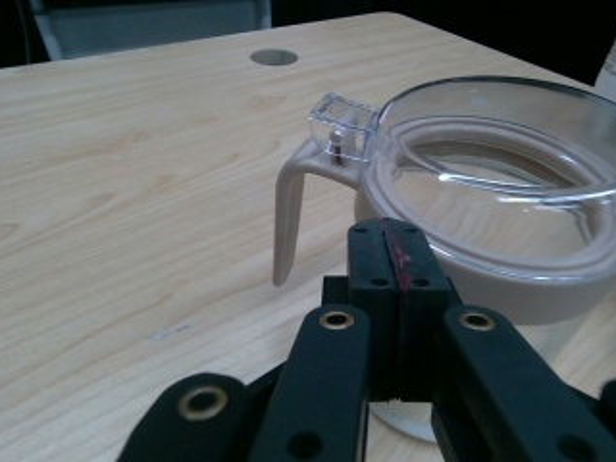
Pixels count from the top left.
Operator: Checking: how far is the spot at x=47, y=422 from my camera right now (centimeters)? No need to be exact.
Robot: ~16 cm.
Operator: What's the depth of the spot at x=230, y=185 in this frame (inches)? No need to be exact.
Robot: ~11 in.
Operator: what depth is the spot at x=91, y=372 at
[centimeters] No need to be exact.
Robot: ~17 cm.
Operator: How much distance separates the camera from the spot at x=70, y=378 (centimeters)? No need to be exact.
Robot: ~17 cm.
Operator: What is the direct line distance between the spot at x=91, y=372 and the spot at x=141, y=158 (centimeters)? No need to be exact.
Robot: ~16 cm.
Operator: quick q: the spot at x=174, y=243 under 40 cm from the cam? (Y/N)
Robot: Y.
